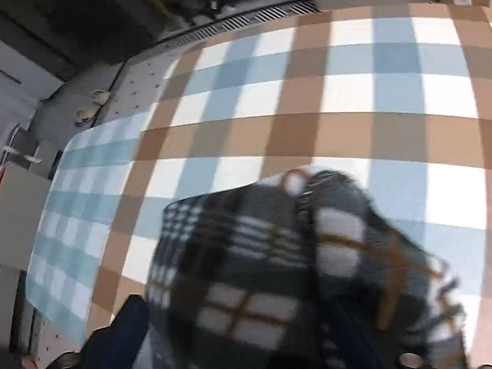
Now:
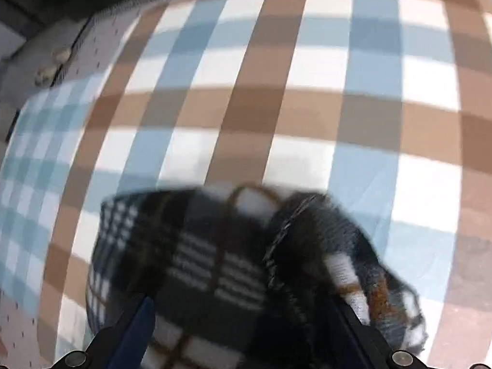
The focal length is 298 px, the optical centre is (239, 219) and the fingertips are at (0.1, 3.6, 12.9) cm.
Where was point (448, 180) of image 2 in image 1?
[474, 182]
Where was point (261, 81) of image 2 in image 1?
[297, 110]
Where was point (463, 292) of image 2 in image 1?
out of view
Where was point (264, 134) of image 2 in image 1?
[304, 157]
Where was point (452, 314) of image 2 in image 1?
[489, 305]
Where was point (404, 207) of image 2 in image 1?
[436, 210]
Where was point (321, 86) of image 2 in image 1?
[352, 109]
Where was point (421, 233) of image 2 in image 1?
[454, 232]
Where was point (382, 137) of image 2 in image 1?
[411, 150]
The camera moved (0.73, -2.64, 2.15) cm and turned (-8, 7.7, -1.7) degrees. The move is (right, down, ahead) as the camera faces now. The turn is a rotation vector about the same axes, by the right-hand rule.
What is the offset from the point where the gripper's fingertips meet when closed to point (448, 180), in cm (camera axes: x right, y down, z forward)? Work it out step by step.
In image 1: (474, 182)
Lens distortion: large, but it has little effect on this depth
Without the rotation = (474, 182) rotated by (8, -7.7, 1.7) degrees = (421, 150)
Shift in y = 150 - 180 = -30 px
Pixels from centre = 150 - 219 = -69 px
Depth = (focal length * move down - pixels from centre * move ahead) / shift = (298 * (-2.64) - (-69) * 2.15) / (-30) = (-786.72 - (-148.35)) / (-30) = -638.37 / (-30) = 21.3 cm
Right of the camera: about 18.3 cm
Down from the camera: about -3.4 cm
From the fingertips = (right, down, depth) - fingertips = (18.3, -3.4, 21.3) - (0.1, 3.6, 12.9) = (18.2, -7.0, 8.4) cm
Would the fingertips close on that exact spot? no
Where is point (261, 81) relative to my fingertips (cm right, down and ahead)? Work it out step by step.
In image 1: (297, 110)
Lens distortion: too large to triangulate
Estimated depth: about 31.2 cm
Right of the camera: about 2.5 cm
Down from the camera: about -15.6 cm
From the fingertips = (right, down, depth) - fingertips = (2.5, -15.6, 31.2) - (0.1, 3.6, 12.9) = (2.4, -19.2, 18.3) cm
Would the fingertips close on that exact spot? no
